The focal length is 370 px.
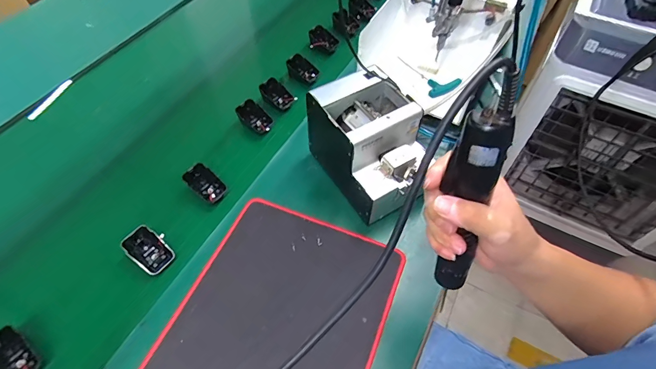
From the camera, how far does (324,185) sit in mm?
626

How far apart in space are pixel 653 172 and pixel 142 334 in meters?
0.970

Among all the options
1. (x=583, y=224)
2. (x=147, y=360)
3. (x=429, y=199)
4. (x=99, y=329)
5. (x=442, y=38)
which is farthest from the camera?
(x=99, y=329)

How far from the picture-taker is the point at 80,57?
100.3 centimetres

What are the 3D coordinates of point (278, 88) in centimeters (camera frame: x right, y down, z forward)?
(-10.0, -19.3, 73.8)

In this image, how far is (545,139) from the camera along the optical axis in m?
0.824

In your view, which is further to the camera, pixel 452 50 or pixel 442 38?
pixel 452 50

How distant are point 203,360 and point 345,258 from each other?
237 millimetres

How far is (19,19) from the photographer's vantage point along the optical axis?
2.961 ft

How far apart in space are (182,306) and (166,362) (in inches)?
2.76

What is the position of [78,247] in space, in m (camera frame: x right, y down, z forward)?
(-0.690, 0.173, 1.014)

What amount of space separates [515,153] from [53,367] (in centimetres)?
124.5

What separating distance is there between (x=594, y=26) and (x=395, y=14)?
35.2 centimetres

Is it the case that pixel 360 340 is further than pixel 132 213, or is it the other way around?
pixel 132 213

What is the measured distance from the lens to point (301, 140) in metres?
0.684

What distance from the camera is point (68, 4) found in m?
0.943

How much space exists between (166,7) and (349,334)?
996 millimetres

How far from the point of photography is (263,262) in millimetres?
544

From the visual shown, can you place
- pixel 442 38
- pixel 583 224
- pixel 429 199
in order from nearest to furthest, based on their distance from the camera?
pixel 429 199 < pixel 442 38 < pixel 583 224

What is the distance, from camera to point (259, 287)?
535 mm

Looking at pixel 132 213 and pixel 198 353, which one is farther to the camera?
pixel 132 213

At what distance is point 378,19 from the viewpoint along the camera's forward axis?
2.352ft

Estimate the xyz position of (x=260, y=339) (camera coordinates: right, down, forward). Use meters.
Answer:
(-0.094, 0.218, 0.514)
